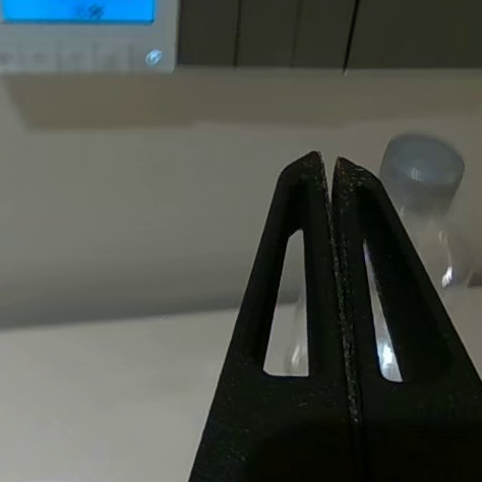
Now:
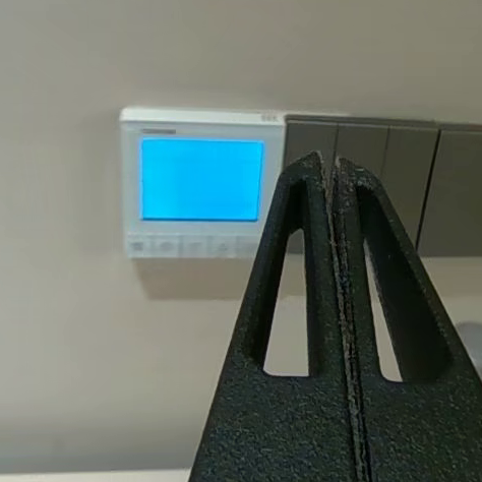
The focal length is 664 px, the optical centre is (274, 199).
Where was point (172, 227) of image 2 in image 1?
[45, 30]
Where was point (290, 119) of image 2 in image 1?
out of view
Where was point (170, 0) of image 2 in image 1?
out of view
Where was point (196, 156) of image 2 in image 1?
out of view
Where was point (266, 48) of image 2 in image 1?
out of view
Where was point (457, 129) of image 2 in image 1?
out of view
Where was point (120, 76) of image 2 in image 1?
out of view
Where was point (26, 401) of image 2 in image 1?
out of view
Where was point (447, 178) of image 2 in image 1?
out of view
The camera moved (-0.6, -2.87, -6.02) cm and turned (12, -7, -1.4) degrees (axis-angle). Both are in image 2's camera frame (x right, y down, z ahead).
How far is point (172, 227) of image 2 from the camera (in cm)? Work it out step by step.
In image 1: (45, 30)
Lens distortion: small
Without the rotation = (45, 30) rotated by (-12, 7, 1.4) degrees = (140, 172)
Parallax in y = 172 - 227 = -55 px
Pixels from centre = 172 - 199 = -27 px
Depth = (focal length × move down - pixels from centre × move ahead) / parallax = (664 × (-2.87) - (-27) × (-6.02)) / (-55) = (-1905.68 - 162.54) / (-55) = -2068.22 / (-55) = 37.6 cm
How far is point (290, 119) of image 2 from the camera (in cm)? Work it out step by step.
In image 1: out of view, so can't triangulate
Depth ≈ 35.6 cm
